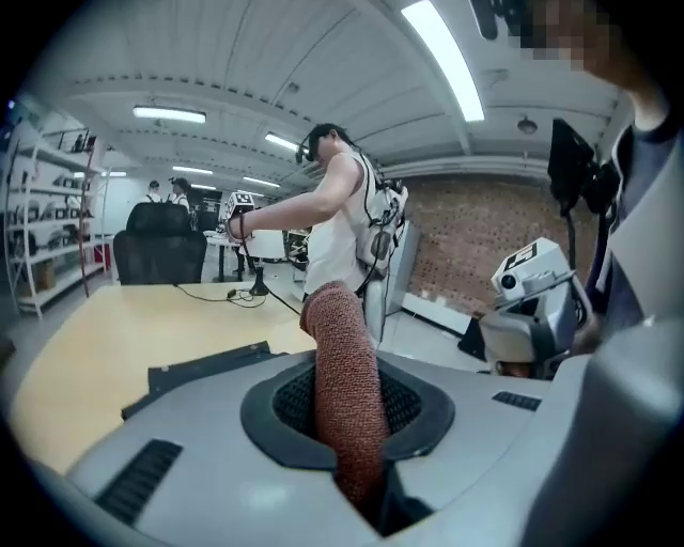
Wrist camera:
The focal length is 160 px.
(1) Could you estimate how far pixel (x=267, y=344) is from the camera in m? Return JSON.
Solution: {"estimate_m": 0.39}
(2) I need to know which is nearer the camera, pixel (x=324, y=206) or pixel (x=409, y=238). Return JSON.
Solution: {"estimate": "pixel (x=324, y=206)"}
(3) Of pixel (x=405, y=176) and pixel (x=475, y=180), which one is farther from the camera? Return JSON.
Solution: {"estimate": "pixel (x=405, y=176)"}
(4) How far off is pixel (x=420, y=293) from whoever took this picture in m? Return JSON.
Solution: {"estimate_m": 2.61}
